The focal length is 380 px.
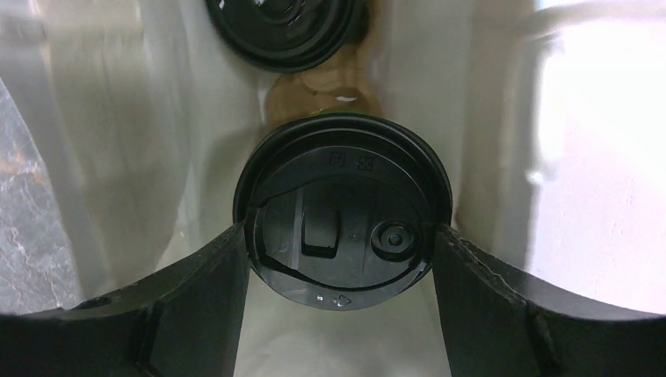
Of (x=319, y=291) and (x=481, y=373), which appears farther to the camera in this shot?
(x=319, y=291)

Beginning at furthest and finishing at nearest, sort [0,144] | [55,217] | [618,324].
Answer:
[55,217], [0,144], [618,324]

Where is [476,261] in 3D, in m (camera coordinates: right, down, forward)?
(0.039, 0.020, 0.101)

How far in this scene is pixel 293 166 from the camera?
0.134 metres

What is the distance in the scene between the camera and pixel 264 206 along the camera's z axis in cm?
14.0

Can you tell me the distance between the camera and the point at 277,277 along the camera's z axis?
5.92 inches

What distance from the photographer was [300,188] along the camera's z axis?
5.42 inches

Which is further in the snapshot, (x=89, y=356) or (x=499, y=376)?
(x=499, y=376)

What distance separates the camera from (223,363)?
0.111 metres

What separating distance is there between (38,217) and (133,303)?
0.262 meters

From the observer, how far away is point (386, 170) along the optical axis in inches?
5.30

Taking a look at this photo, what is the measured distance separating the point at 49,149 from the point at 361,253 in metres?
0.242

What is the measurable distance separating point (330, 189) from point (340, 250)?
0.026 meters

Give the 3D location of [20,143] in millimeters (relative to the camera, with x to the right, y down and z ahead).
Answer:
(-205, -29, 255)

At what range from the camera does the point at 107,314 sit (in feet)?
0.208

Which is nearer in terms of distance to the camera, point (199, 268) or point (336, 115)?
point (199, 268)

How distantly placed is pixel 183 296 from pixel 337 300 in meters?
0.081

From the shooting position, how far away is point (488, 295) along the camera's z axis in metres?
0.087

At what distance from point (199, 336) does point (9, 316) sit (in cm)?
5.5

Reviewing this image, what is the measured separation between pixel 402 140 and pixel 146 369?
103mm

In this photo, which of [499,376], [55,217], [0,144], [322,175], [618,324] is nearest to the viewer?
[618,324]

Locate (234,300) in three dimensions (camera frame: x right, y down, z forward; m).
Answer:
(-0.031, 0.035, 0.120)

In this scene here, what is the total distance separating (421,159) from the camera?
0.139 m
